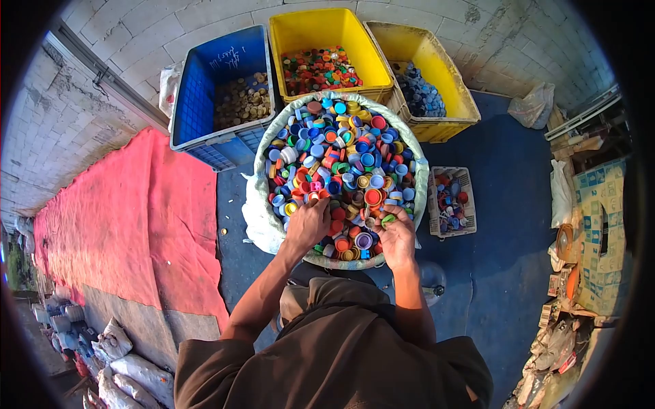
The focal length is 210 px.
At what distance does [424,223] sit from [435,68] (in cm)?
102.1

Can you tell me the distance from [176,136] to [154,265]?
4.578 feet

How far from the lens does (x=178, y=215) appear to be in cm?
135.7

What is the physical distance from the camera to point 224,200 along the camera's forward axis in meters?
1.386

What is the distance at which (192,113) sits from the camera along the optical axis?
741mm

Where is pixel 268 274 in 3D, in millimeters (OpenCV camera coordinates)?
(-101, 133, 382)

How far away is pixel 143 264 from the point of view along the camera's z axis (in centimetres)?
135.9

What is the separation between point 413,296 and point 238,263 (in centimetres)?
127.8

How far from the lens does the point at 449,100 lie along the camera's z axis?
0.839 m

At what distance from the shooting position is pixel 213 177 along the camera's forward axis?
1.365 m

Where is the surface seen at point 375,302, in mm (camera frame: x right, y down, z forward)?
(138, 244, 474)

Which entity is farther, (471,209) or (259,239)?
(471,209)

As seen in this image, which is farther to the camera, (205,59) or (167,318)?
(167,318)

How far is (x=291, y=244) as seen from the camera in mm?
397

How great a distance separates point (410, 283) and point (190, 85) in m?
1.096

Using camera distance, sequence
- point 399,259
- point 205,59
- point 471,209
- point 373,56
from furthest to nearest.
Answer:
point 471,209 → point 205,59 → point 373,56 → point 399,259

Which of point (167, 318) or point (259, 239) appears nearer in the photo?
point (259, 239)

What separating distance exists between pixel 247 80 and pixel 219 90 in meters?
0.170

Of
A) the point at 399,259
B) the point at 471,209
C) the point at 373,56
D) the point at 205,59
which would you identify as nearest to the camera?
the point at 399,259

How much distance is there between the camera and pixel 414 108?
2.812 feet

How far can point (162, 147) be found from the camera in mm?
1390

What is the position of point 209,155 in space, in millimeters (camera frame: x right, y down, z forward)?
(-453, -206, 750)

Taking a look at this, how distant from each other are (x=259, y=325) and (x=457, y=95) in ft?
3.917
